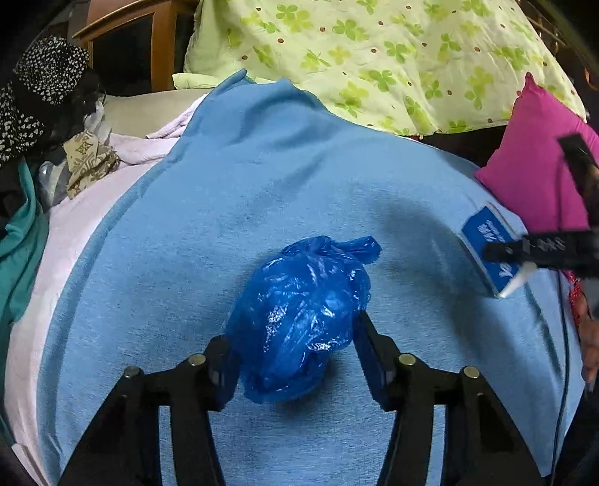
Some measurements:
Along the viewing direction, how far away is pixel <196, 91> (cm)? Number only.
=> 43.2
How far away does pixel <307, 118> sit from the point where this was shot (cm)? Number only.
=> 40.0
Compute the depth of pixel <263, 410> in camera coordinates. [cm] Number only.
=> 11.3
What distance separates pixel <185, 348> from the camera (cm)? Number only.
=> 13.0
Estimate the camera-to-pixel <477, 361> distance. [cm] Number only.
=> 14.0
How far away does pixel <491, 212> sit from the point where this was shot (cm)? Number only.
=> 18.0
